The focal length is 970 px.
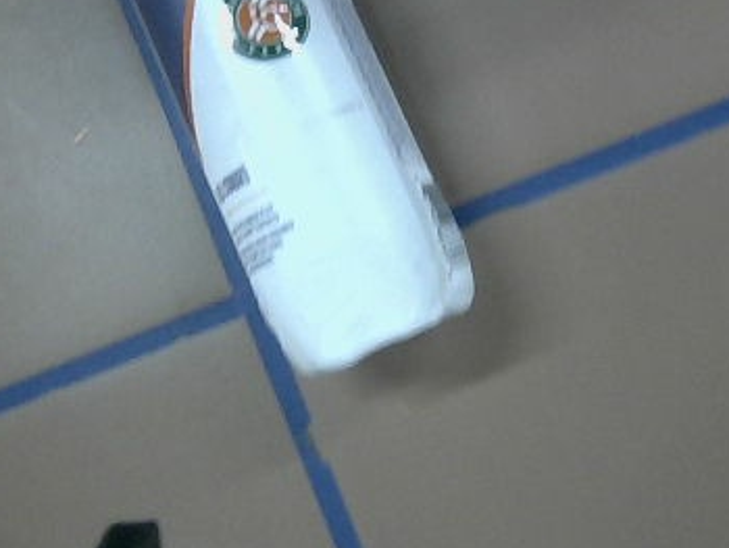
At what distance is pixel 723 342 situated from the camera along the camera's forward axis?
1.190ft

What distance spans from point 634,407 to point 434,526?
0.289 ft

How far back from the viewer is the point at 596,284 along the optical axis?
0.369 metres

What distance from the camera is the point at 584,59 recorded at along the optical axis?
0.369 meters

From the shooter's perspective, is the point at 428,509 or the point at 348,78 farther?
the point at 428,509

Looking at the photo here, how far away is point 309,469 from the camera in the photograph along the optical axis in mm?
384

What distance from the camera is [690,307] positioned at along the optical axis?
36.4cm

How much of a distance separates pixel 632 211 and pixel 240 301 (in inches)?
6.16

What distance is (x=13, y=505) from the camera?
15.73 inches

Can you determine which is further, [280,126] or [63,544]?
[63,544]

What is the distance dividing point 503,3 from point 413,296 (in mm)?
135

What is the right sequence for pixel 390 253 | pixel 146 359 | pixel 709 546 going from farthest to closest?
1. pixel 146 359
2. pixel 709 546
3. pixel 390 253

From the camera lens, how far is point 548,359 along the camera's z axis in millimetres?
371

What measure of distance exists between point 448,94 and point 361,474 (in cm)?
15.1

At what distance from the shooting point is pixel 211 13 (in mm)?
314

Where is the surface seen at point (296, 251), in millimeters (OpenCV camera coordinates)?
(-22, -8, 313)

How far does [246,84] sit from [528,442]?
17.2cm

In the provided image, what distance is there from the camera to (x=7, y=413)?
400 mm

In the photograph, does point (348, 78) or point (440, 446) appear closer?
point (348, 78)

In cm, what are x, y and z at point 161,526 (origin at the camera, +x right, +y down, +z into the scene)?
(-8.0, 9.9, 39.2)

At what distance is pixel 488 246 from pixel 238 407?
4.59 inches

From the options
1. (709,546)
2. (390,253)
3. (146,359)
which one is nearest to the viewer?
(390,253)

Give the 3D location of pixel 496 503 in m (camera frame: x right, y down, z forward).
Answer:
(0.050, 0.086, 0.374)
